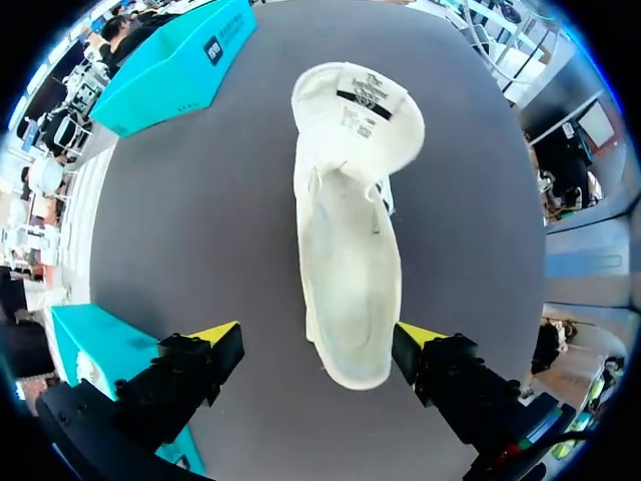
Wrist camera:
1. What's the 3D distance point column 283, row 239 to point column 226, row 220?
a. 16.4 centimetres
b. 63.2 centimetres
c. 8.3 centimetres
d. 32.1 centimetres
c
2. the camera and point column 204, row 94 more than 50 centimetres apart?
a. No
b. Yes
a
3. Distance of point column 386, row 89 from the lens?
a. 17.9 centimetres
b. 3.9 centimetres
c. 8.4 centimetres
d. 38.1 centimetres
c
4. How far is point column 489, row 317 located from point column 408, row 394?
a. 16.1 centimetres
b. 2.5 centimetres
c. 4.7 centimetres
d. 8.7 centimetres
a
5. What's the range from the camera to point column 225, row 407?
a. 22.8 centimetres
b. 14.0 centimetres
a
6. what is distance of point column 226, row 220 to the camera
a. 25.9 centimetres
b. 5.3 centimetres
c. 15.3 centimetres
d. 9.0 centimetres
a
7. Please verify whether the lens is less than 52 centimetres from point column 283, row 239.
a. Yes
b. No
a
